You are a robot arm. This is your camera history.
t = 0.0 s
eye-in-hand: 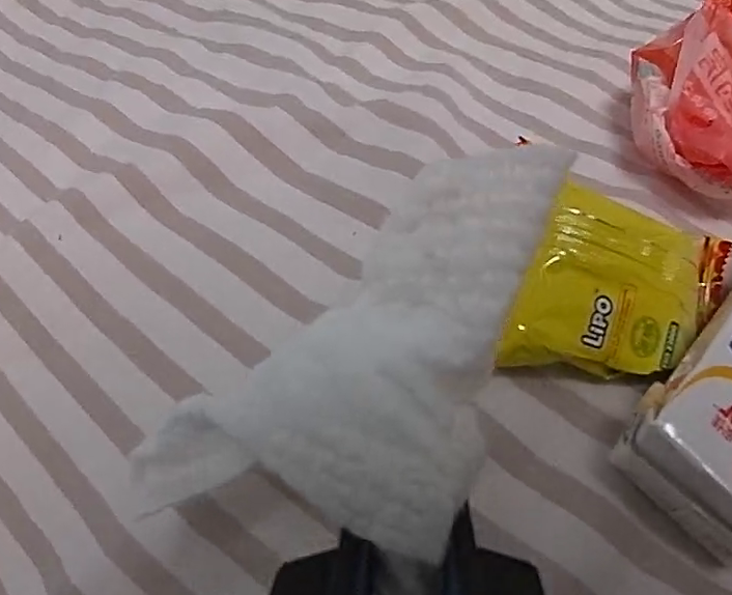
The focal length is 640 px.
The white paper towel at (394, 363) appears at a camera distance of 4.2 inches.
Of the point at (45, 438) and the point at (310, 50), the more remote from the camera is the point at (310, 50).
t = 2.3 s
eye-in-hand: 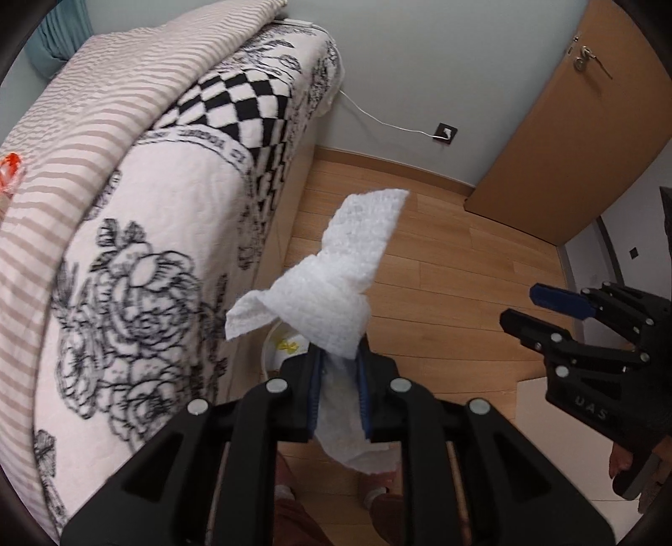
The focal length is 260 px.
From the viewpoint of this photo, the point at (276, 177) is 16.7 inches away.
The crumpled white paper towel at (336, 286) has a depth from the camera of 4.0 inches.
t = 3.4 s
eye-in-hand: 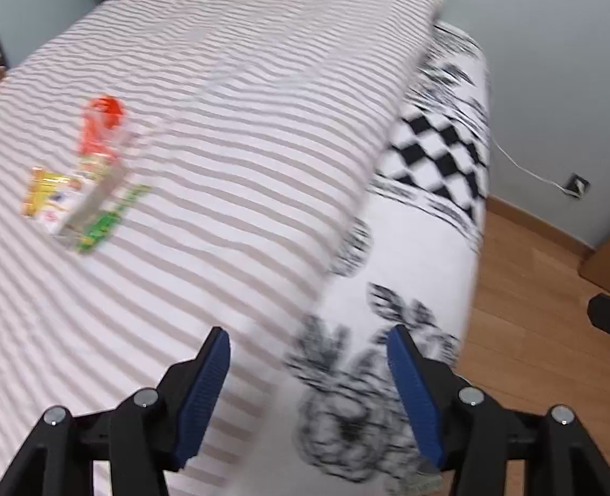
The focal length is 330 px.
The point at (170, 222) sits 11.5 inches from the camera.
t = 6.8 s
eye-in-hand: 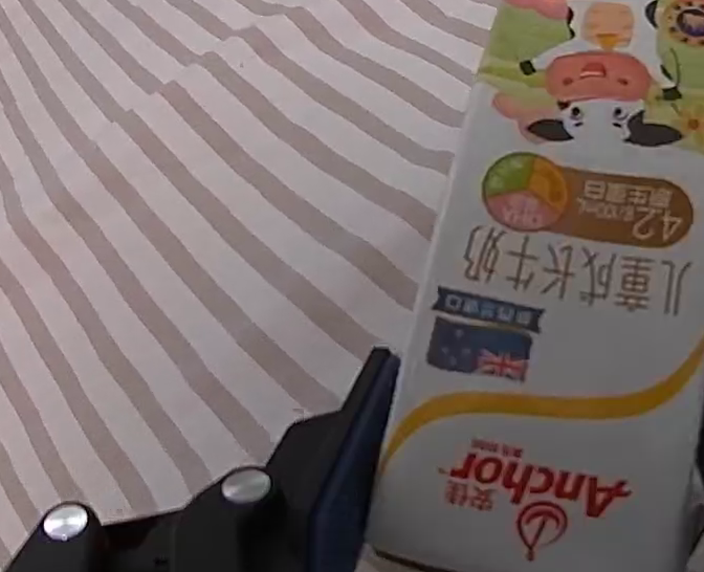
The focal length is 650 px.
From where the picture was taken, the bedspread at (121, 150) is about 10.9 inches away.
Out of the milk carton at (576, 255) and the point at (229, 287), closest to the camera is the milk carton at (576, 255).
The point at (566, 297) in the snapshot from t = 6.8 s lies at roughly 3.8 inches from the camera.
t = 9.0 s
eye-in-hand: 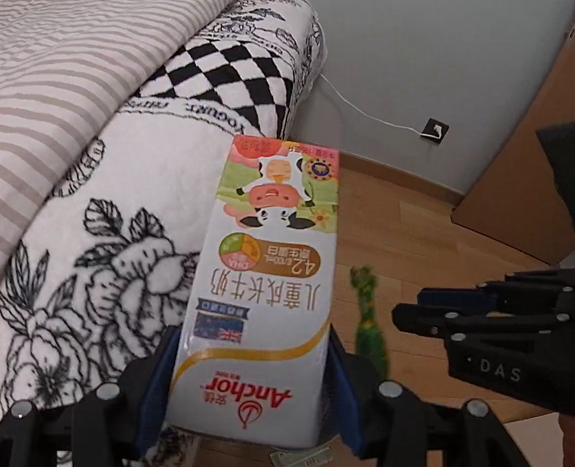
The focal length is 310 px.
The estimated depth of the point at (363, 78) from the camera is 36.2 inches.
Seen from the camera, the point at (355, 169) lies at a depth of 48.8 inches.
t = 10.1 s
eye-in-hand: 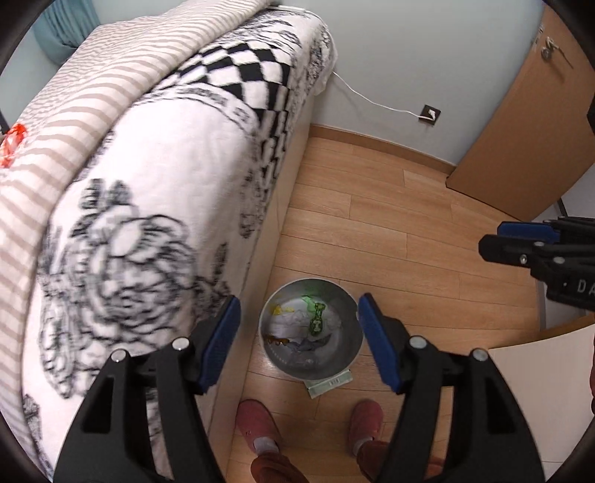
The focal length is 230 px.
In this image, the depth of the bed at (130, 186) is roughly 5.2 inches.
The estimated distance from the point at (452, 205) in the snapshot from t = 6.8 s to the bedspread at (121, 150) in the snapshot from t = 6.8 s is 8.6 inches.
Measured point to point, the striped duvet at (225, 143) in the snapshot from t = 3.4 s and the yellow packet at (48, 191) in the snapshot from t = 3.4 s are 9.4 inches apart.
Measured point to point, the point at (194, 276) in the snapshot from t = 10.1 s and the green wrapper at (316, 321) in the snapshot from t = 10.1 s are 23.5 inches apart.
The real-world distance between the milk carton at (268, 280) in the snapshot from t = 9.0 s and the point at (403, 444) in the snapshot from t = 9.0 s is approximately 2.6 inches.
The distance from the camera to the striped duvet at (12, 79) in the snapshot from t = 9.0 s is 8.6 inches.
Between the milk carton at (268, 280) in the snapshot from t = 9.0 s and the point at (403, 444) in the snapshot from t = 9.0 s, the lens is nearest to the point at (403, 444) in the snapshot from t = 9.0 s.
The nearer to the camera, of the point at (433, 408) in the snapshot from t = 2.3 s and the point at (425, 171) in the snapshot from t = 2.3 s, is the point at (433, 408) in the snapshot from t = 2.3 s.
